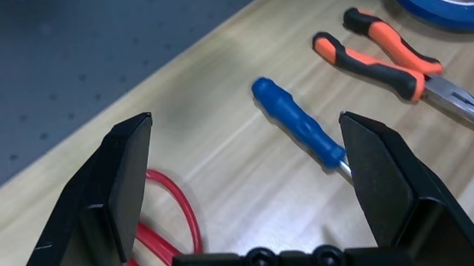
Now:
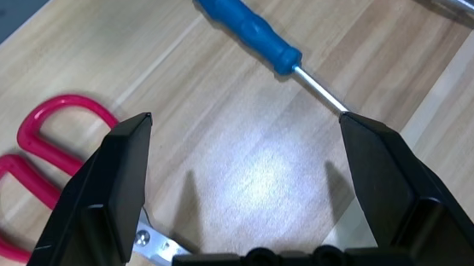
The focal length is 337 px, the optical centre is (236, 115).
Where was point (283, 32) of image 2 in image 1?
[330, 132]
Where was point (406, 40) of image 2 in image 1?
[438, 147]
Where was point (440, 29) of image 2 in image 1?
[468, 139]
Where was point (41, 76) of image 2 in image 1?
hidden
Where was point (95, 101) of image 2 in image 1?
[166, 176]
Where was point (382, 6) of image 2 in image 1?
[415, 116]
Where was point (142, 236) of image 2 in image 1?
out of view
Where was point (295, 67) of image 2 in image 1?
[340, 162]
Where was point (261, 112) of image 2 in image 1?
[310, 199]
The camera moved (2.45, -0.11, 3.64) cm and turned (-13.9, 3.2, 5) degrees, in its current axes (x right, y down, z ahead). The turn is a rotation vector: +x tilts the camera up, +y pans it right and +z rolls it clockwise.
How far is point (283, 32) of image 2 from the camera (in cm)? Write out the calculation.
In image 1: (330, 132)
Lens distortion: small
Without the rotation = (330, 132) rotated by (13.9, -3.2, -5) degrees = (309, 42)
Shift in x = 309 − 283 = 26 px
Pixels from centre = 309 − 236 = 73 px
Depth = (focal length × move right − pixels from centre × move ahead) / shift = (337 × 2.45 − 73 × 3.64) / 26 = (825.65 − 265.72) / 26 = 559.93 / 26 = 21.5 cm
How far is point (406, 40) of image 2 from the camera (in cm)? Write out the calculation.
In image 1: (438, 147)
Lens distortion: small
Without the rotation = (438, 147) rotated by (13.9, -3.2, -5) degrees = (414, 48)
Shift in x = 414 − 406 = 8 px, too small to triangulate
Depth ≈ 20.6 cm
